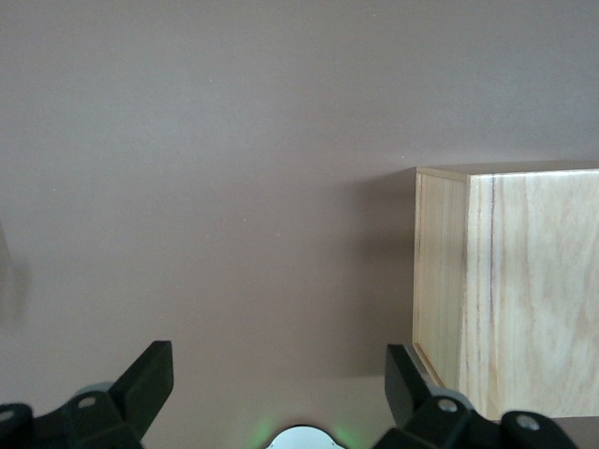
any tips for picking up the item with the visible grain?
Grip opposite sides squarely, avoid scuffing it.
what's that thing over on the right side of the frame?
It looks like a box or block made of pale wood.
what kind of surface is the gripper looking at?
It's a plain, smooth greyish surface with a slight sheen.
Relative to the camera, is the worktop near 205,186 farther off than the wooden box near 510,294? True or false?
true
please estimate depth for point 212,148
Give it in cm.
62.7 centimetres or so.
